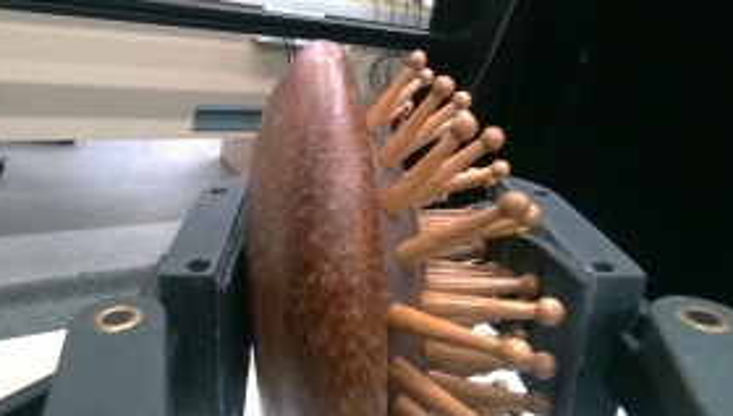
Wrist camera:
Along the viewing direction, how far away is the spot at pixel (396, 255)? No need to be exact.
4 in

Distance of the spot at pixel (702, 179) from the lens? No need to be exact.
47 in

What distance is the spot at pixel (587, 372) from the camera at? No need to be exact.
3 in

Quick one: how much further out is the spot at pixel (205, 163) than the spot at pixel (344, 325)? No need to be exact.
76 in

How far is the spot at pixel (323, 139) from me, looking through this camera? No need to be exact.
3 in

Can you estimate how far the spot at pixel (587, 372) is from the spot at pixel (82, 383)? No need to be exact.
3 in

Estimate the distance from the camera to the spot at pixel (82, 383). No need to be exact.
2 in

